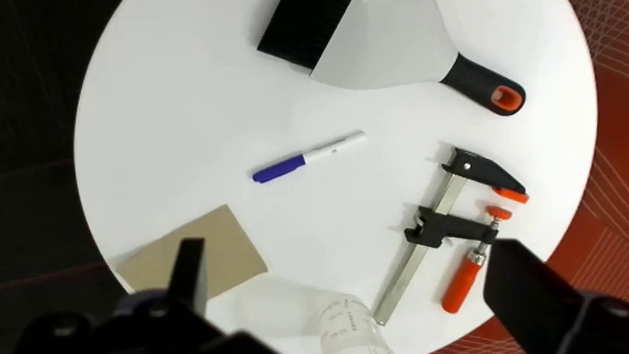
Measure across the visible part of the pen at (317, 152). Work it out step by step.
Physical size ~ 13.7 cm
Opposite edges: (253, 179), (365, 133)
Size in the image = sqrt((365 - 253)**2 + (179 - 133)**2) = 121 px
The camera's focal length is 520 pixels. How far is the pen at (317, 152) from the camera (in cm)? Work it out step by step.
Distance from the camera = focal length * physical size / size in the image = 520 * 13.7 / 121 = 58.9 cm
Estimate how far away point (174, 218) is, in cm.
63.0
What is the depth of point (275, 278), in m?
0.672
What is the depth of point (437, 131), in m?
0.593
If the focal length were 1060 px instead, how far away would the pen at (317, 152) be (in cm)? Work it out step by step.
Distance from the camera = focal length * physical size / size in the image = 1060 * 13.7 / 121 = 120.0 cm
